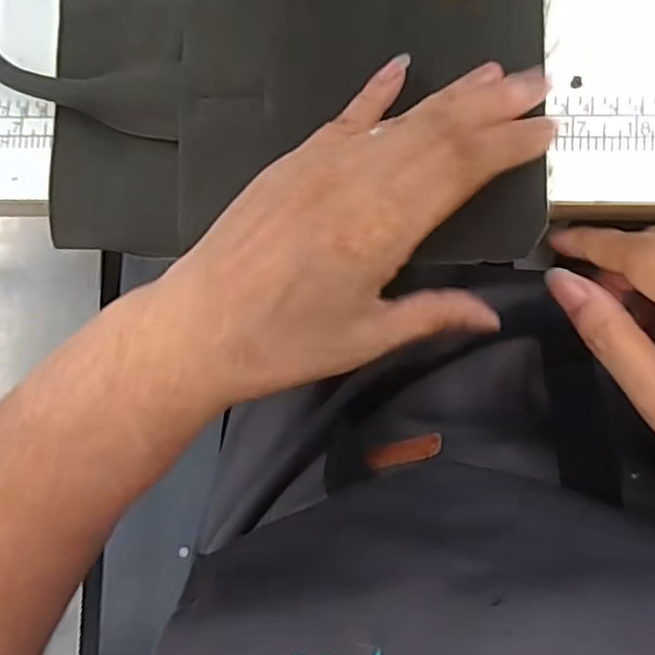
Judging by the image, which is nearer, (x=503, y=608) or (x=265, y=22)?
(x=503, y=608)

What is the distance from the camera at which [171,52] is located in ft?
0.907

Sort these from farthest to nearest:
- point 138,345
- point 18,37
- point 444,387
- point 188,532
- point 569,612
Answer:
point 188,532 → point 444,387 → point 18,37 → point 138,345 → point 569,612

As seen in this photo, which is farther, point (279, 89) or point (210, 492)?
point (210, 492)

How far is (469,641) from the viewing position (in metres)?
0.185

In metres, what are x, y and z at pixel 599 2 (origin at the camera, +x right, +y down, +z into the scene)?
(0.113, -0.136, 0.229)

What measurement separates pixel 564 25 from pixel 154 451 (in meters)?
0.230

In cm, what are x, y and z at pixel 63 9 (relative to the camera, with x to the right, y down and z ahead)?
(-12.0, -15.0, 30.0)

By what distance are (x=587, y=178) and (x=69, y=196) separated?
0.231 m

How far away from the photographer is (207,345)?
22.0 cm

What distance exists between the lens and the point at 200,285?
0.226 m

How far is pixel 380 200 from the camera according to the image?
0.656ft

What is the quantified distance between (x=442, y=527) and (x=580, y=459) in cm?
12.4

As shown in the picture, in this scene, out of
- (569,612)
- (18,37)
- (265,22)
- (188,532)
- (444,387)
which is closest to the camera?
(569,612)

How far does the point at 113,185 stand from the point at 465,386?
0.241m

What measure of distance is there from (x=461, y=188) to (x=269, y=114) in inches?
4.13

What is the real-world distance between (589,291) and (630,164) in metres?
0.054

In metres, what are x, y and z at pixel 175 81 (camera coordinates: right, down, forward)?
(-0.064, -0.109, 0.275)

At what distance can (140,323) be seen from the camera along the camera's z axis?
0.746ft

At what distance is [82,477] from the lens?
8.94 inches

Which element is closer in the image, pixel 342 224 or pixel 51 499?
pixel 342 224

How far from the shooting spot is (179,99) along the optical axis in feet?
0.898

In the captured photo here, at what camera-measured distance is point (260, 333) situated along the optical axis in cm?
21.8
